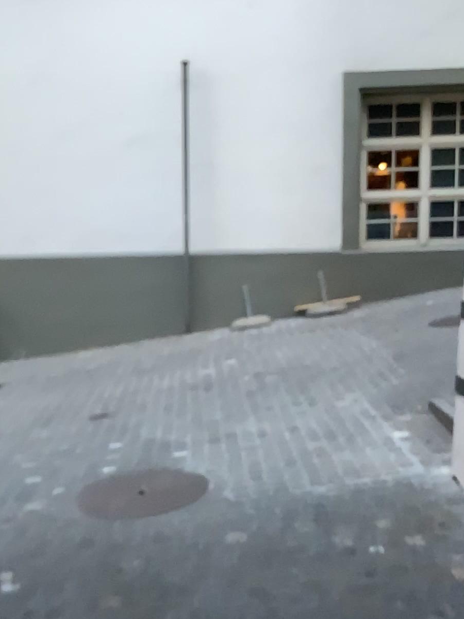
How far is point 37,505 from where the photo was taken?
430 cm

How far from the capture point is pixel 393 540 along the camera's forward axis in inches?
135

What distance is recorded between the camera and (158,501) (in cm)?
417

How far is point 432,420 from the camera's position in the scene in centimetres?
503

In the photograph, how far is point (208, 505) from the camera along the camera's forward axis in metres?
4.03

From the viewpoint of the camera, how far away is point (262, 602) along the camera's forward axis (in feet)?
9.82
